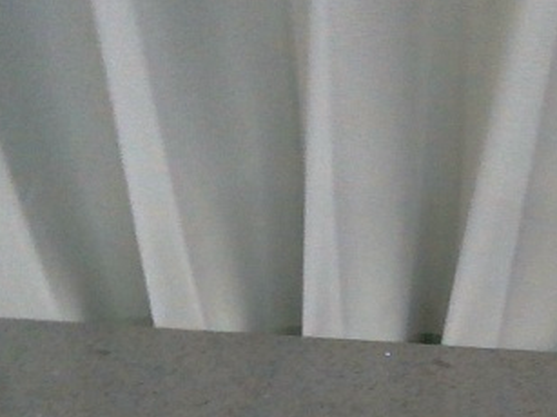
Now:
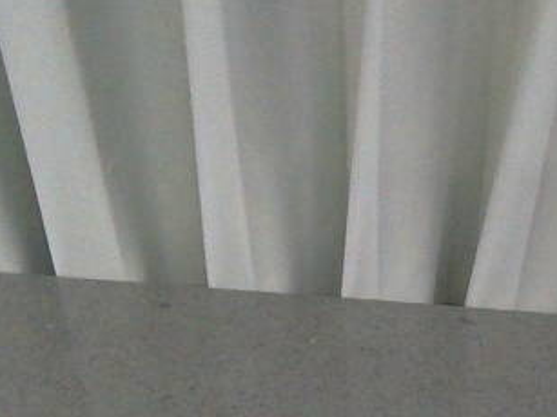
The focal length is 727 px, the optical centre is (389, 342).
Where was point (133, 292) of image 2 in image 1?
[67, 337]
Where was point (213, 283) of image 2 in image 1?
[158, 323]
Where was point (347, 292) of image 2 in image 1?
[309, 331]
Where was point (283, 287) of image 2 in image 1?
[238, 326]
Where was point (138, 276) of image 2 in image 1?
[76, 316]
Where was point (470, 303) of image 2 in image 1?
[448, 341]
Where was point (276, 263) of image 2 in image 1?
[228, 300]
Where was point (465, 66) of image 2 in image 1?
[432, 77]
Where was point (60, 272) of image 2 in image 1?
out of view
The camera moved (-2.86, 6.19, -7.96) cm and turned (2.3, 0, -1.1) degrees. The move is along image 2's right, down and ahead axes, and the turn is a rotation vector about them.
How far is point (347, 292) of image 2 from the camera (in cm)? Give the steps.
Match in image 1: (309, 331)
Lens distortion: small
Without the rotation = (309, 331) rotated by (-2.3, 0, 1.1) degrees = (309, 359)
Parallax in y = 359 - 292 = 67 px
Pixels from centre = 359 - 342 = 17 px
Depth = (focal length * move down - pixels from centre * move ahead) / parallax = (727 * 6.19 - 17 * (-7.96)) / 67 = (4500.13 - (-135.32)) / 67 = 4635.45 / 67 = 69.2 cm
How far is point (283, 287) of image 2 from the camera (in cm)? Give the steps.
Match in image 1: (238, 326)
Lens distortion: small
Without the rotation = (238, 326) rotated by (-2.3, 0, 1.1) degrees = (238, 352)
Parallax in y = 352 - 287 = 65 px
Pixels from centre = 352 - 342 = 10 px
Depth = (focal length * move down - pixels from centre * move ahead) / parallax = (727 * 6.19 - 10 * (-7.96)) / 65 = (4500.13 - (-79.6)) / 65 = 4579.73 / 65 = 70.5 cm
